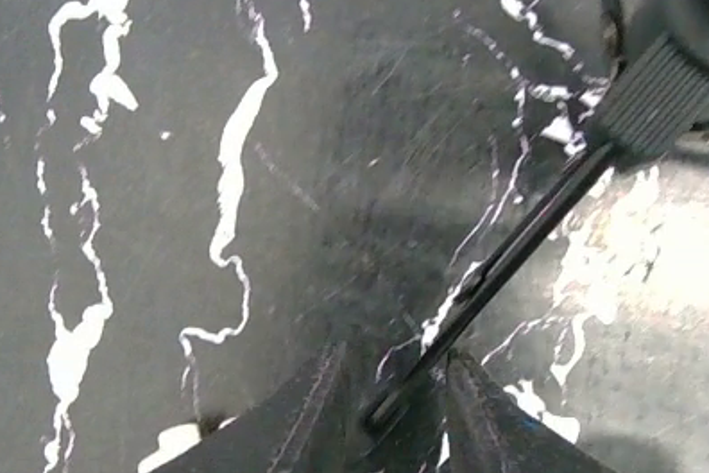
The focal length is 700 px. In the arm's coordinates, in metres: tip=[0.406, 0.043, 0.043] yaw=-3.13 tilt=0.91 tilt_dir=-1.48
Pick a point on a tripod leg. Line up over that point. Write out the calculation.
Tripod leg: at (391, 404)
Spot straight below the gripper: (406, 356)
Gap right in the image ~ -0.004 m
Gap up in the image ~ -0.012 m
Image right, in the arm's axes = (cos(yaw), sin(yaw)) = (cos(-3.13), sin(-3.13)) = (-1.000, -0.012)
Image up, in the arm's axes = (-sin(yaw), cos(yaw)) = (0.012, -1.000)
Move = gap right * image right + gap up * image up = -0.004 * (-1.000, -0.012) + (-0.012) * (0.012, -1.000) = (0.004, 0.012) m
New position = tip + move = (0.406, 0.043) + (0.004, 0.012) = (0.410, 0.055) m
Distance to move = sqrt(0.004**2 + 0.012**2) = 0.013 m
Lined up before the move (within 0.02 m)? 0.013 < 0.02, so yes
